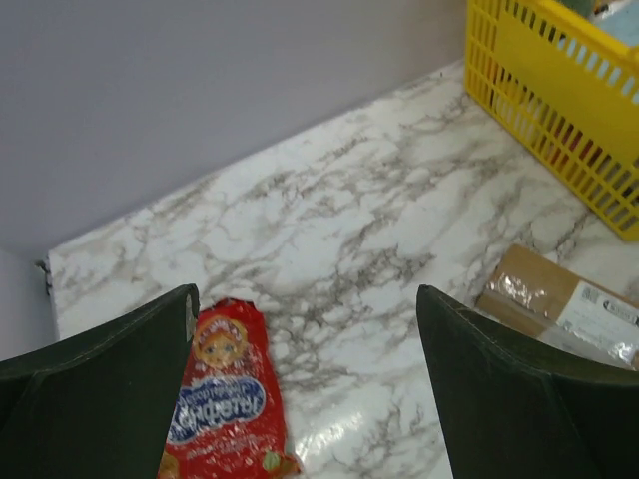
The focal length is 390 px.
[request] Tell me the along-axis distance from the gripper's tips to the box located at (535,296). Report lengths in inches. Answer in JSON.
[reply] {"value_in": 6.2}
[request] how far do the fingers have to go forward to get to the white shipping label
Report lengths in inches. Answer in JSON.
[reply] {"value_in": 4.8}
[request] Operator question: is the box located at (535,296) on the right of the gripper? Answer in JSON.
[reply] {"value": true}
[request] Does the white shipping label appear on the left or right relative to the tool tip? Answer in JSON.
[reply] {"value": "right"}
